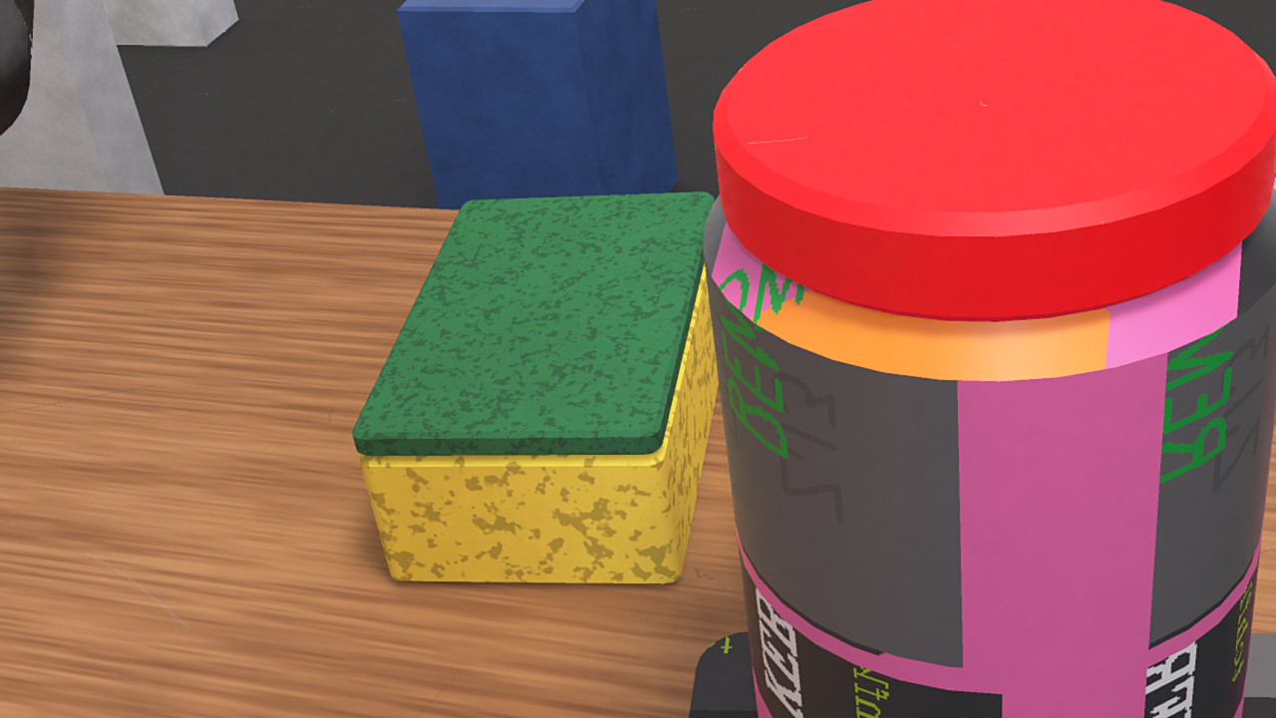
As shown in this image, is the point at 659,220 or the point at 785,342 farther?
the point at 659,220

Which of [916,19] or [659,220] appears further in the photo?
[659,220]

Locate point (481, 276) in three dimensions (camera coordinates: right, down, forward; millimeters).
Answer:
(-36, -19, 376)

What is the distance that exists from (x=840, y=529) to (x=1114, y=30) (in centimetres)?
7.8

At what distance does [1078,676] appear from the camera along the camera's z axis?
8.77 inches

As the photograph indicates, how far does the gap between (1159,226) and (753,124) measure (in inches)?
2.13

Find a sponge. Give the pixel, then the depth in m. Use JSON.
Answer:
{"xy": [548, 396], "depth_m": 0.332}

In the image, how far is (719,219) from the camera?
232 millimetres

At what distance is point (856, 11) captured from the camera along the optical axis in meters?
0.242

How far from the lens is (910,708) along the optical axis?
0.231m

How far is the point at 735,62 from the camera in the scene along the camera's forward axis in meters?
2.518

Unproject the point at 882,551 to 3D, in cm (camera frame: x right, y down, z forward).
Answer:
(3.2, 2.5, 21.7)

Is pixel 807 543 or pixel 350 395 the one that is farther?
pixel 350 395

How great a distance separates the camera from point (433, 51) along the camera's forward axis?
191.0cm

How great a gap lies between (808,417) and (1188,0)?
8.164ft

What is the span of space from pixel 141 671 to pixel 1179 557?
0.217m

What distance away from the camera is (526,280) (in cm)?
37.2

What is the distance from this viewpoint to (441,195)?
202.5 centimetres
